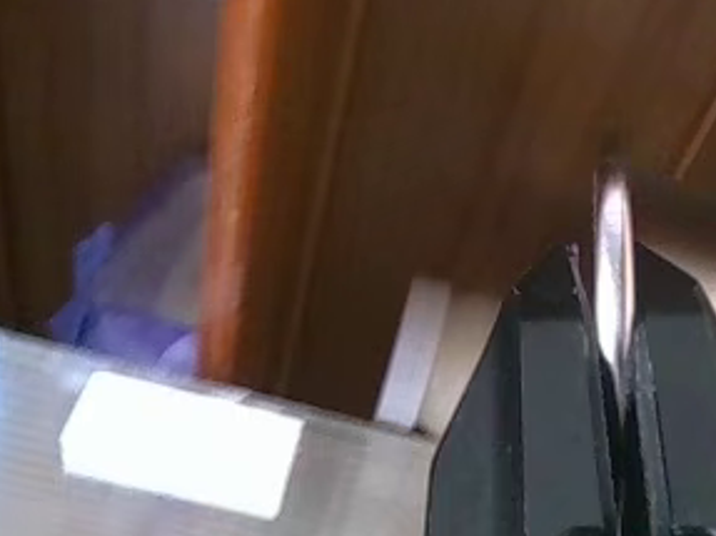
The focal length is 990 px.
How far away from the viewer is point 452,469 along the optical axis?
0.253ft

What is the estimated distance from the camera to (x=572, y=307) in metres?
0.088

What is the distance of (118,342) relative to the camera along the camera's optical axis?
16.81 inches

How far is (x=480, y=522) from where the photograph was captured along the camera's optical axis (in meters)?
0.072

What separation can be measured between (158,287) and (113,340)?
30mm

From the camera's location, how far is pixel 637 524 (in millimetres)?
74

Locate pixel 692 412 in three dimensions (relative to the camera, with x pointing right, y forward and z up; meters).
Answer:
(0.027, 0.076, -0.012)

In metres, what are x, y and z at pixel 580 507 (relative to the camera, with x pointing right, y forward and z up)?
(0.016, 0.071, -0.017)

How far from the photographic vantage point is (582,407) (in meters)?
0.078

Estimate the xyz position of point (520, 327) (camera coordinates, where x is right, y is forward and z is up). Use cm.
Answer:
(1.5, 8.7, -0.5)

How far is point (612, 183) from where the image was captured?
10.2 centimetres

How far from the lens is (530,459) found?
75mm

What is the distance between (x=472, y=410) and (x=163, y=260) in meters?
0.381

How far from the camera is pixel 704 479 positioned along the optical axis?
0.071m
